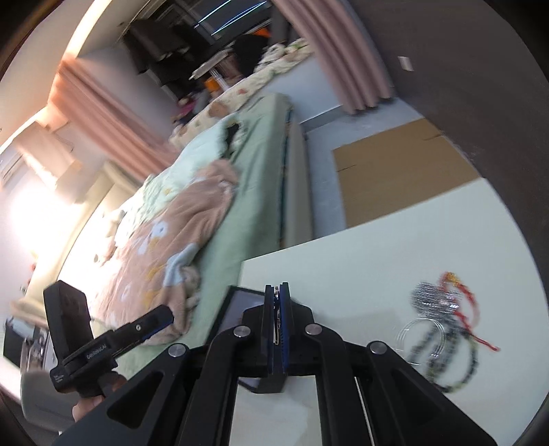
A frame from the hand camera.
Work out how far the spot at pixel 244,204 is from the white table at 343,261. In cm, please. Looks like 34.2 cm.
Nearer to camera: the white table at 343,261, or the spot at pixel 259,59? That would be the white table at 343,261.
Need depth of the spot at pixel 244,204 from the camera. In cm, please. I'd estimate 54.9 cm.
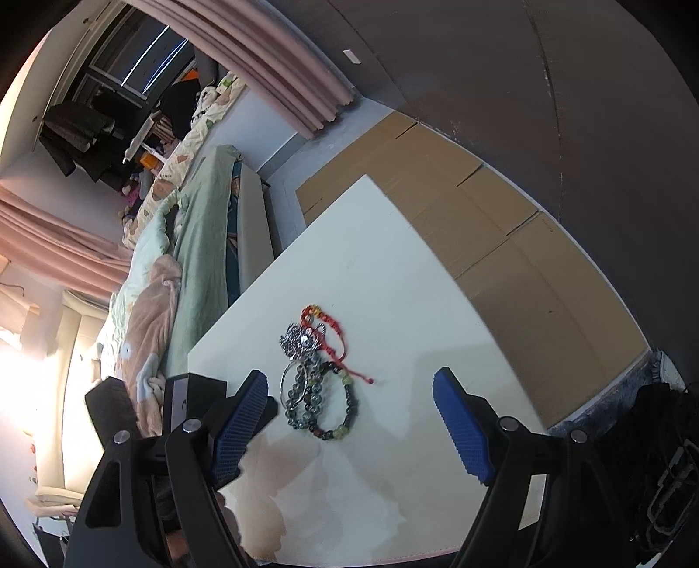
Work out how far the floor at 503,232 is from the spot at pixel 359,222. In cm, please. Looks like 52.9 cm.
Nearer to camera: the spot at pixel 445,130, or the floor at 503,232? That would be the floor at 503,232.
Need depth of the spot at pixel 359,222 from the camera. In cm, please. I'd estimate 27.7 cm.
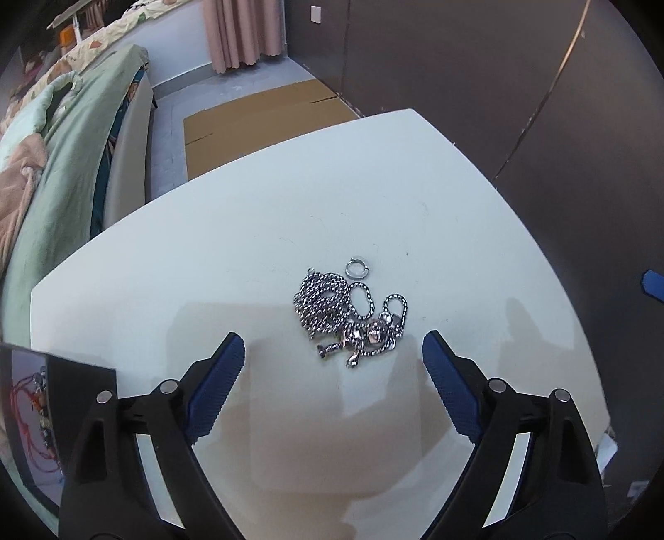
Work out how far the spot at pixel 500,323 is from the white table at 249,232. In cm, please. Looks like 16.6 cm.
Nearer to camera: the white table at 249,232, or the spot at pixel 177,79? That would be the white table at 249,232.
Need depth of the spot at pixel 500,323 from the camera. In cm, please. I'd estimate 13.0 cm.
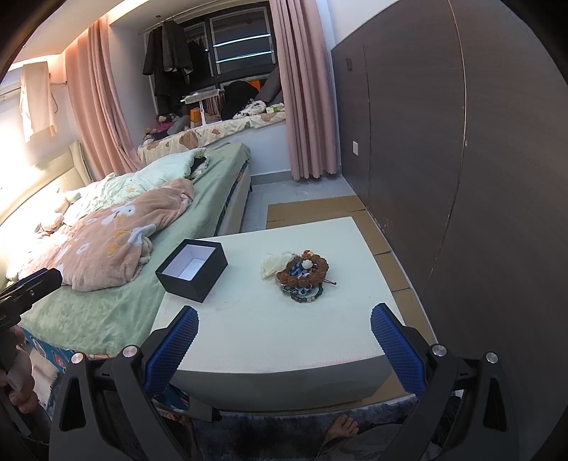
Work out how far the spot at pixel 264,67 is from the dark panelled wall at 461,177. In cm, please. Looks like 267.3 cm.
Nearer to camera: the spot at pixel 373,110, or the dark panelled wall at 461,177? That would be the dark panelled wall at 461,177.
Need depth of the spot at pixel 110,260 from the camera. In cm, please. I'd estimate 44.7 cm.
